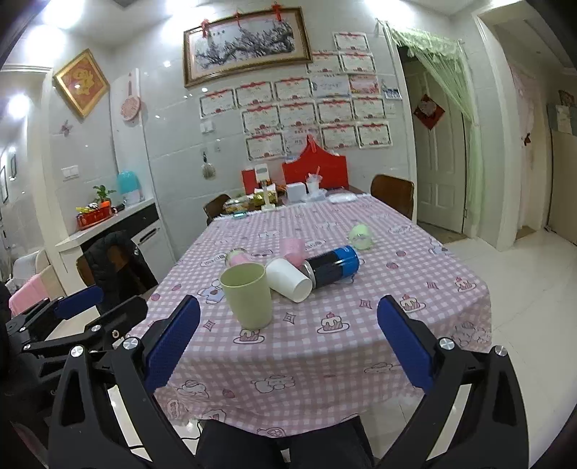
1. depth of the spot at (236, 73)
129.6 cm
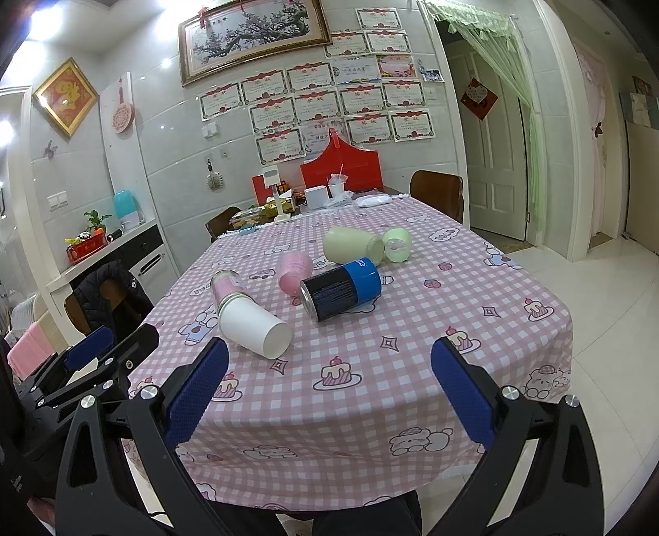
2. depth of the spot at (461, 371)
8.1 cm
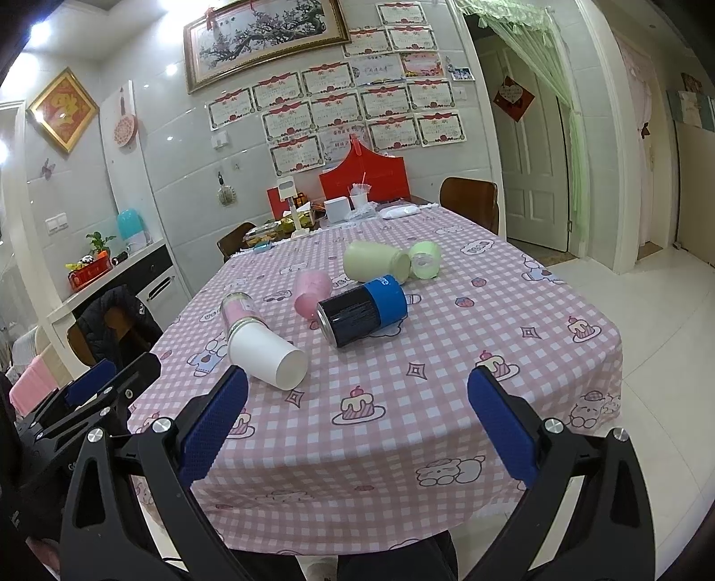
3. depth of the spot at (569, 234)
182.3 cm
